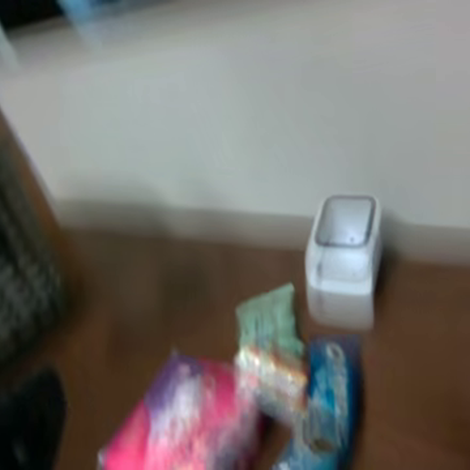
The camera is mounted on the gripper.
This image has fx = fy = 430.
How far forward, along the gripper's axis, is the scanner from the tips of the jaws?
A) 25 centimeters
B) 16 centimeters
C) 39 centimeters
C) 39 centimeters
Is the scanner leftward or rightward of the gripper?
A) right
B) left
A) right
